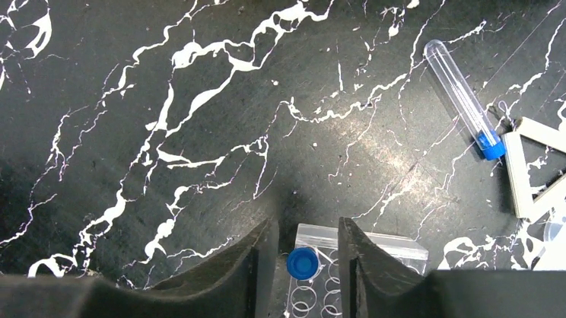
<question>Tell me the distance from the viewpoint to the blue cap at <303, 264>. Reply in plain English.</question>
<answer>Along the camera's viewing axis, the blue cap at <303, 264> is 13.2 cm out.</answer>
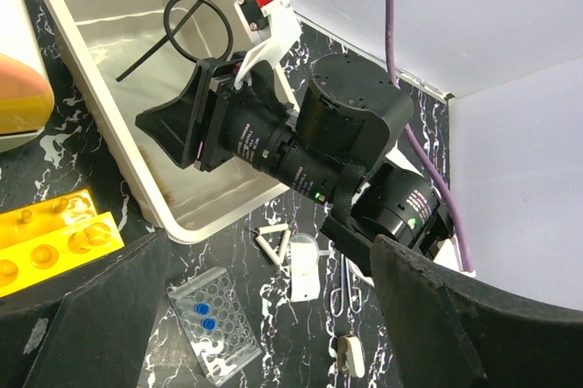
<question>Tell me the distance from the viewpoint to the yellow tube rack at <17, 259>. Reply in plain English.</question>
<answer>Along the camera's viewing axis, the yellow tube rack is 29.9 cm out.</answer>
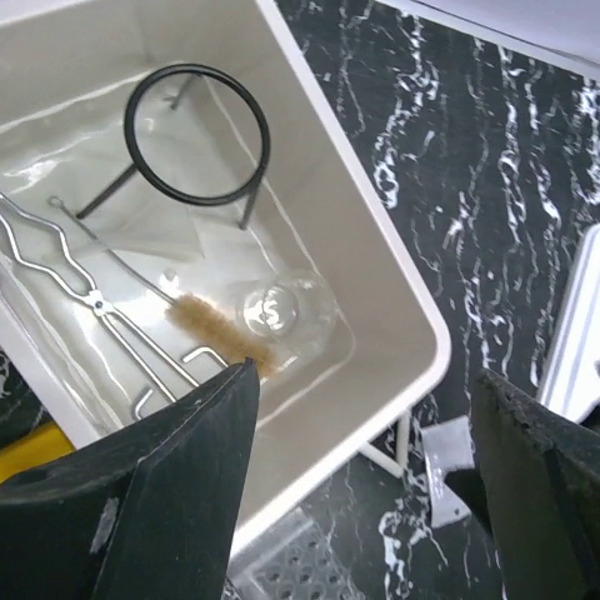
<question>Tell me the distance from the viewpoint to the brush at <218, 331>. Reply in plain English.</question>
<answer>Along the camera's viewing axis, the brush at <218, 331> is 42.5 cm out.</answer>
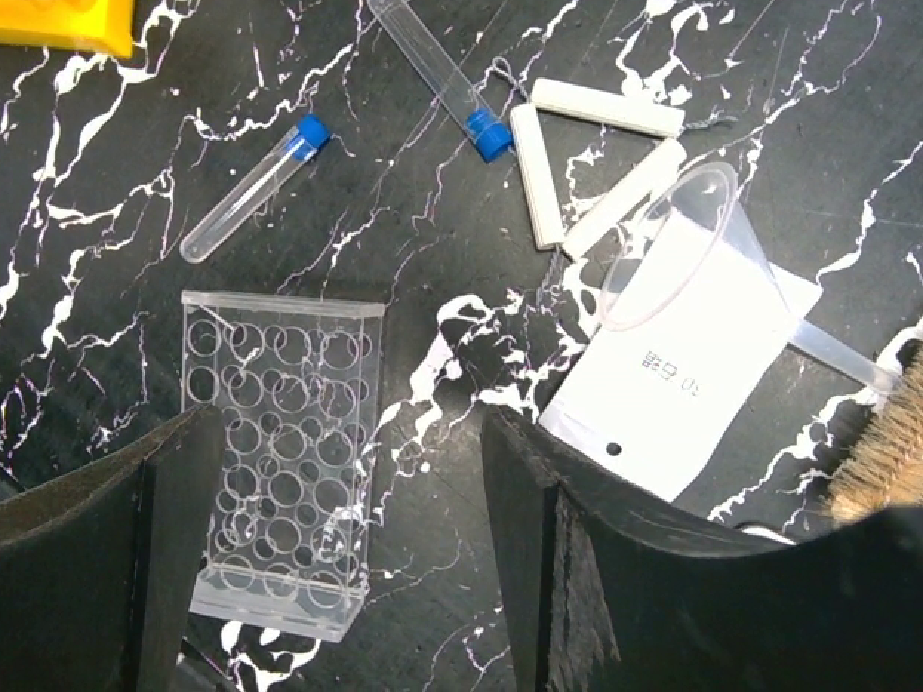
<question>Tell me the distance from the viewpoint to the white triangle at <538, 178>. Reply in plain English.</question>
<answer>Along the camera's viewing axis, the white triangle at <538, 178> is 23.8 cm out.</answer>
